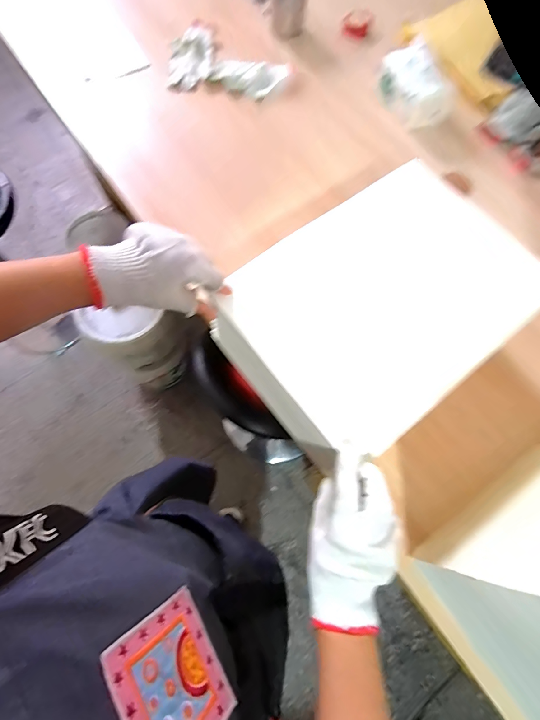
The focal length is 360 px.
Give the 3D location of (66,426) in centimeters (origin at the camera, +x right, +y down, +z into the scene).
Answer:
(-75.6, 24.5, 134.0)

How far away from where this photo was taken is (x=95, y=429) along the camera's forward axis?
4.426 feet

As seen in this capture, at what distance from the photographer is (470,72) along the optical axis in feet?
2.61

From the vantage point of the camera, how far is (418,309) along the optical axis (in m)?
0.48

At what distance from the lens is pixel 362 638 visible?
323 millimetres

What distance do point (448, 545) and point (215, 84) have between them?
978mm

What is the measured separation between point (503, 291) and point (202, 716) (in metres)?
0.53

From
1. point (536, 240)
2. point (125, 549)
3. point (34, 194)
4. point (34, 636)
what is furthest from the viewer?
point (34, 194)

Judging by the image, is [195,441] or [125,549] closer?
[125,549]

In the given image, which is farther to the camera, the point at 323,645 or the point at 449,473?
the point at 449,473

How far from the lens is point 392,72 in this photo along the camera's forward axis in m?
0.77

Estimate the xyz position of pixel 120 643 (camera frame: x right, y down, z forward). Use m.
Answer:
(-0.087, 0.166, 0.212)

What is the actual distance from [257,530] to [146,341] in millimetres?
737

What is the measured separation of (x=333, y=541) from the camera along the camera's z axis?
1.163 feet

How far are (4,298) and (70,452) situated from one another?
1163 millimetres

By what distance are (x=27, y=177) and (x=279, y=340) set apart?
195.3 centimetres

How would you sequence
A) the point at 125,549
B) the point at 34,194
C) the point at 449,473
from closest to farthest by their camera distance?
the point at 125,549
the point at 449,473
the point at 34,194

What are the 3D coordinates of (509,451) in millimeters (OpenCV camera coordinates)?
(389, 147, 585)

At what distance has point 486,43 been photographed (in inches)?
32.20

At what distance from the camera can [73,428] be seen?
4.410 ft

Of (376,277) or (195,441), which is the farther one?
(195,441)

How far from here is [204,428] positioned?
4.494 ft

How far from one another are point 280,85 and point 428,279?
627 millimetres
